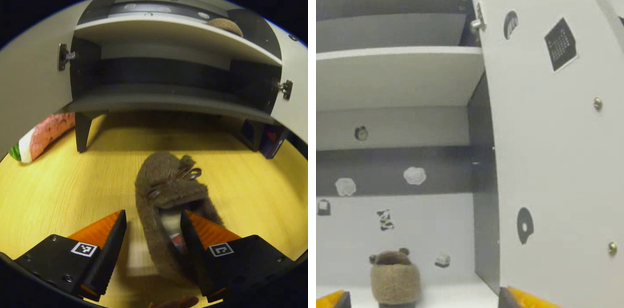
| Euclidean distance the shoe cabinet at x=351, y=162 to point x=491, y=68 | 16.7 inches |
| estimated depth of the shoe cabinet at x=351, y=162 | 24.9 inches |
| point x=498, y=125 rearward offset from point x=554, y=289 | 6.7 inches |
| front-most of point x=515, y=166, point x=428, y=35 | point x=515, y=166 |
| point x=363, y=105 distance from lens | 25.5 inches |
